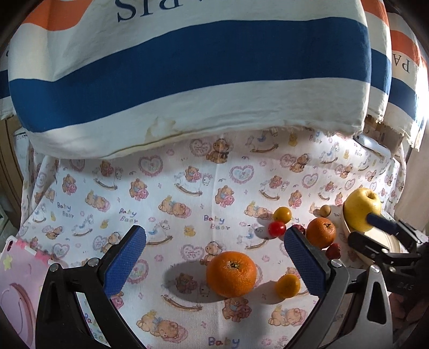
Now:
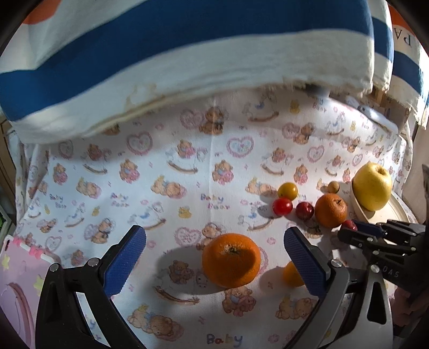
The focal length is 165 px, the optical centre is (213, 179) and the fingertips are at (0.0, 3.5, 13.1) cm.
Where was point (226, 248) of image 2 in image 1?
[228, 264]
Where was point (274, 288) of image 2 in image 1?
[267, 299]
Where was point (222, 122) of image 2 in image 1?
[227, 152]
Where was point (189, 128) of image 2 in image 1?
[197, 156]
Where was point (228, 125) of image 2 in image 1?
[232, 155]
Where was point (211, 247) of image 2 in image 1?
[214, 262]
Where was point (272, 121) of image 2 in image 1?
[271, 152]
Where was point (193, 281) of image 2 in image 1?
[197, 291]
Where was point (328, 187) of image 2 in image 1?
[320, 210]
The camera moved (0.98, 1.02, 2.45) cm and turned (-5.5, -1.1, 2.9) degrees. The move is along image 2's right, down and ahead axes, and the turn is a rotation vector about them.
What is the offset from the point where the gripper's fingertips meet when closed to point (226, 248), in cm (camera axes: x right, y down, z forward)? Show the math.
Match in image 1: (228, 264)
Lens distortion: too large to triangulate
Estimated depth ≈ 12.0 cm
Right of the camera ≈ 1.0 cm
Down from the camera ≈ 5.4 cm
From the fingertips = (right, down, depth) - fingertips = (1.0, 5.4, 12.0) - (0.0, 3.5, 13.1) = (1.0, 1.9, -1.1) cm
If I closed now, would that point be between the fingertips? maybe
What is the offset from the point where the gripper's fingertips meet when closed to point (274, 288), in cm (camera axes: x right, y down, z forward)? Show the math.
Match in image 1: (267, 299)
Lens distortion: too large to triangulate
Estimated depth ≈ 12.5 cm
Right of the camera ≈ 5.9 cm
Down from the camera ≈ 10.5 cm
From the fingertips = (right, down, depth) - fingertips = (5.9, 10.5, 12.5) - (0.0, 3.5, 13.1) = (5.9, 7.0, -0.6) cm
If I closed now, would that point be between the fingertips? no
